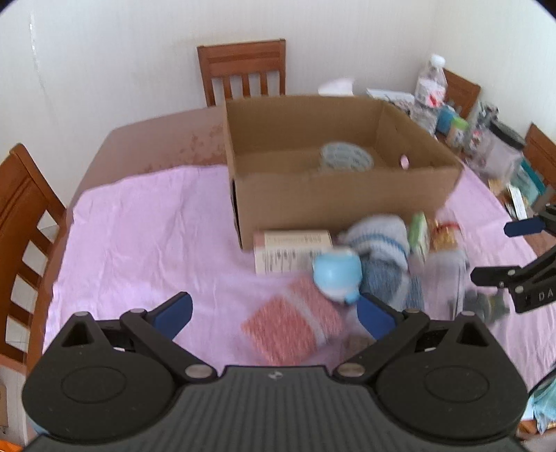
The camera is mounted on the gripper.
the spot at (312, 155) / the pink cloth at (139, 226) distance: 12.0 in
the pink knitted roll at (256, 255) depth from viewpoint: Not in frame
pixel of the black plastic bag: Not in this picture
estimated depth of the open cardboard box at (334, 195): 9.9 in
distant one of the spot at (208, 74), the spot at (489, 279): The spot at (208, 74)
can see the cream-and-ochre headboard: No
